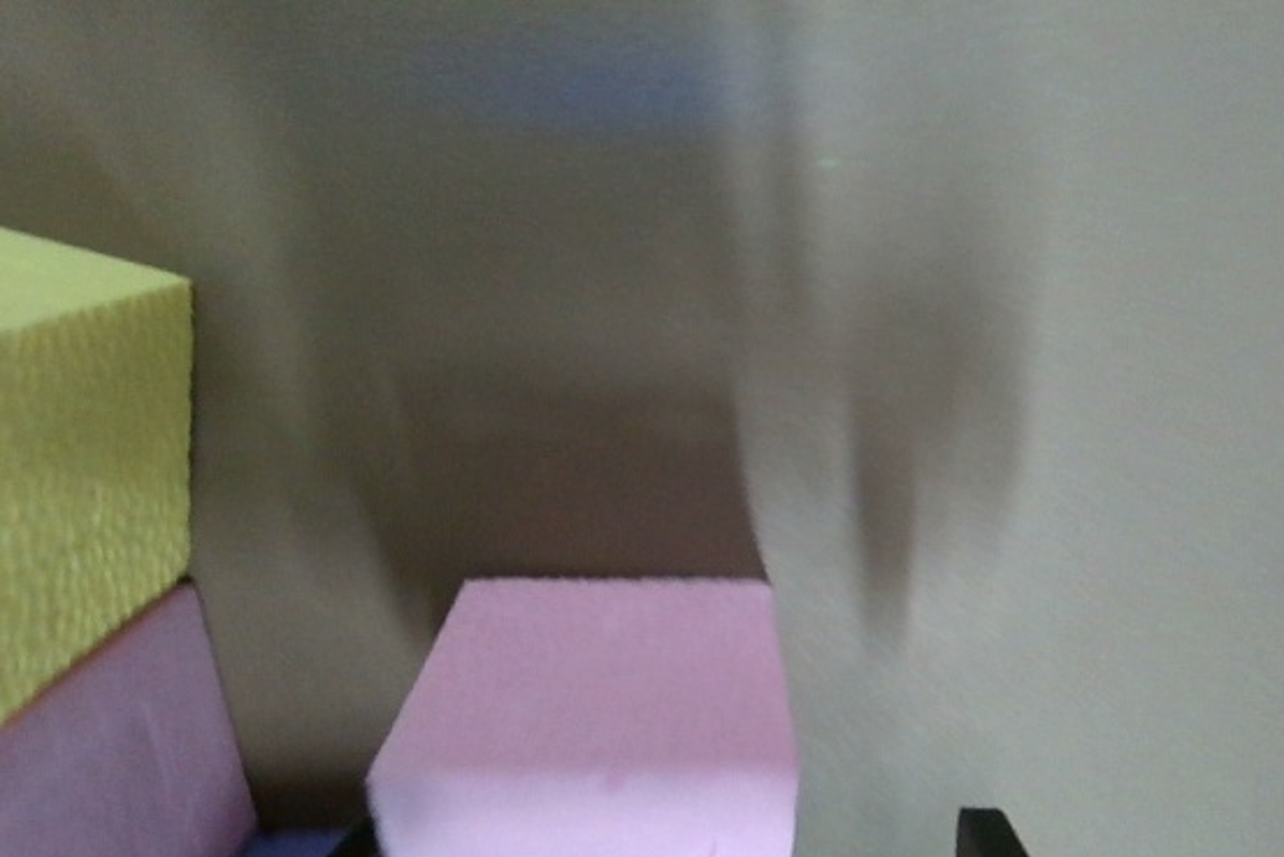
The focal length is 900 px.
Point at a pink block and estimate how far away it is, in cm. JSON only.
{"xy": [595, 844], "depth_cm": 12.6}
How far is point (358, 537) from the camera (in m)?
0.176
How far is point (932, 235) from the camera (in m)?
0.153
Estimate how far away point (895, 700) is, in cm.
19.1
